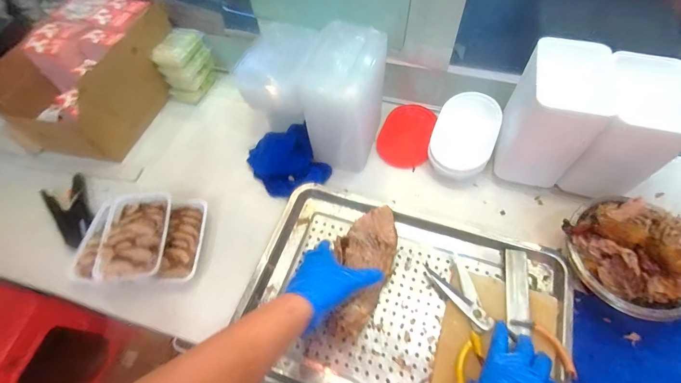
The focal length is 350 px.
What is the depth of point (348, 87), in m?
0.62
